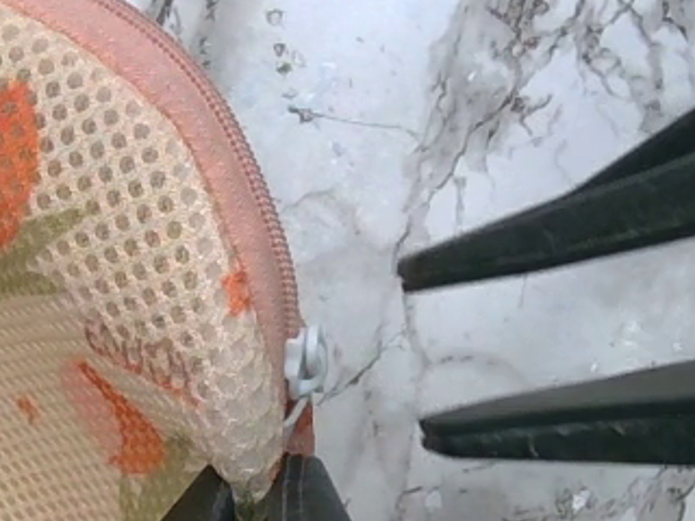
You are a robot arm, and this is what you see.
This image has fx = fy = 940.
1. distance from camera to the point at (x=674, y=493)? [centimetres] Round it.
29cm.
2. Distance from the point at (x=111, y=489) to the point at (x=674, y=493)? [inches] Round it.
8in.
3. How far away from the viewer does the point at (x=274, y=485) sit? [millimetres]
124mm.
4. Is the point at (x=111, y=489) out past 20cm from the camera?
No.
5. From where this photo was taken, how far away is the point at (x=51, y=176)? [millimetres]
127mm.
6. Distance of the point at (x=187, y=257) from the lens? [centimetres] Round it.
12cm.
